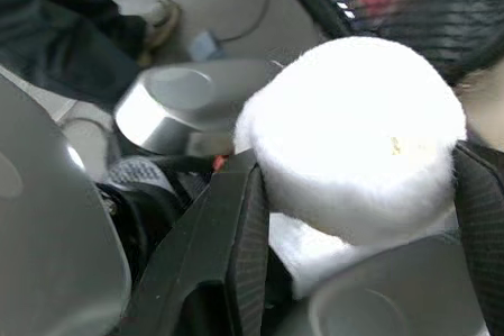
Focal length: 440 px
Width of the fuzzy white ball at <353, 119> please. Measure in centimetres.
Looks like 4.7 centimetres.
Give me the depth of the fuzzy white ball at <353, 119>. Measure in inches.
The depth is 3.5 inches.
